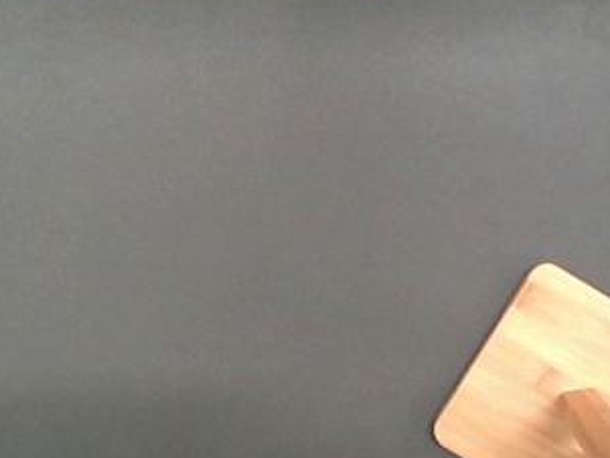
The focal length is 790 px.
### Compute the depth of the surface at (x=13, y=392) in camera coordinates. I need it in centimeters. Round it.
63

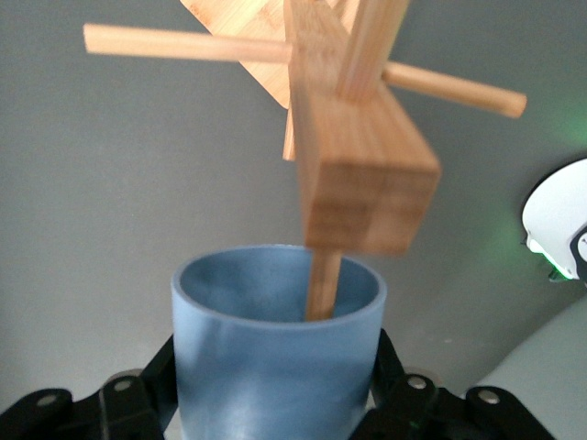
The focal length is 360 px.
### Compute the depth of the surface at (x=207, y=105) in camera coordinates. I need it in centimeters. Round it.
40

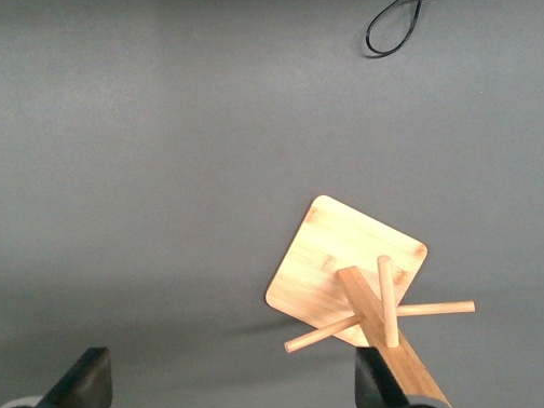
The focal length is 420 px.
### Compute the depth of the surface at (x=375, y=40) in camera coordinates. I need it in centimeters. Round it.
51

